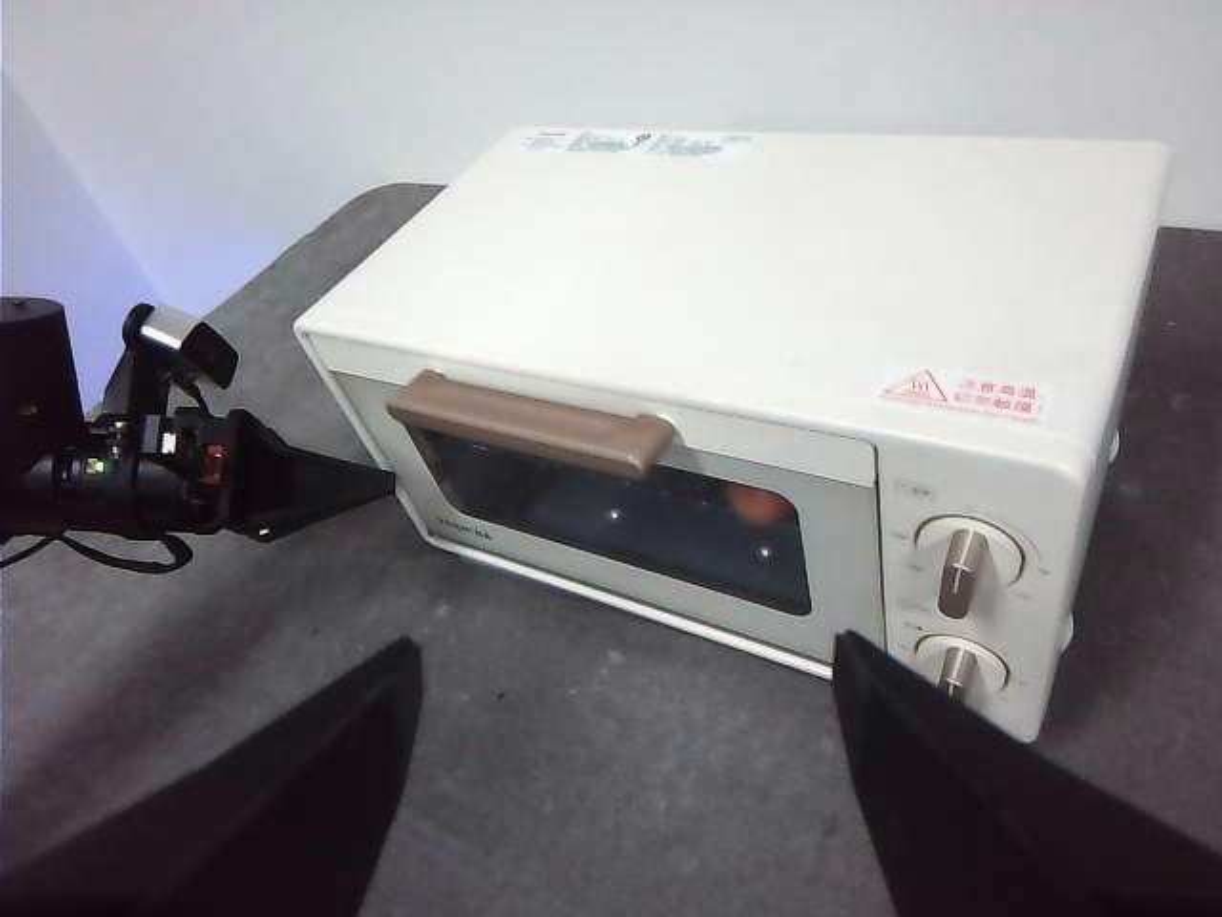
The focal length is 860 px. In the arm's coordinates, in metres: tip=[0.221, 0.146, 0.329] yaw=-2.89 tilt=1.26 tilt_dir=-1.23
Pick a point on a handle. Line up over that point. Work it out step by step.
Handle: pixel (613, 444)
Where the gripper would land: below the picture
Error right in the picture ≈ -0.033 m
Error up in the picture ≈ 0.184 m
Picture right, in the arm's axes = (cos(yaw), sin(yaw)) = (cos(-2.89), sin(-2.89)) = (-0.969, -0.249)
Picture up, in the arm's axes = (-sin(yaw), cos(yaw)) = (0.249, -0.969)
Move = error right × picture right + error up × picture up = -0.033 × (-0.969, -0.249) + 0.184 × (0.249, -0.969) = (0.078, -0.170) m
New position = tip + move = (0.221, 0.146) + (0.078, -0.170) = (0.299, -0.024) m
Length of the move = √(0.078² + (-0.170)²) = 0.187 m
Lined up to begin with (within 0.02 m)? 0.187 ≥ 0.02, so no
